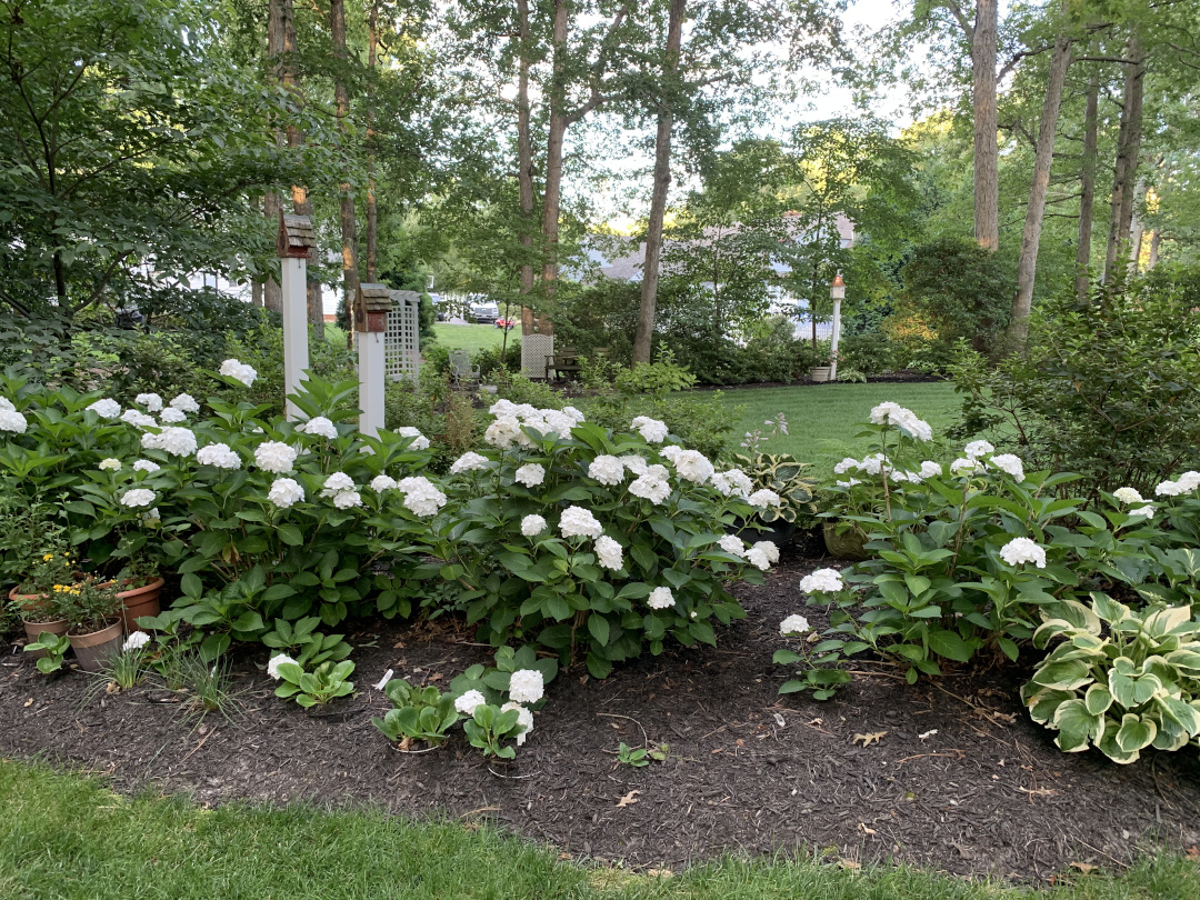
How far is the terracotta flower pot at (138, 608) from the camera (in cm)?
267.2
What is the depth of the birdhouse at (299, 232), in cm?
423.0
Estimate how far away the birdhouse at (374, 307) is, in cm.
394.5
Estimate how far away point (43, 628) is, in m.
2.58
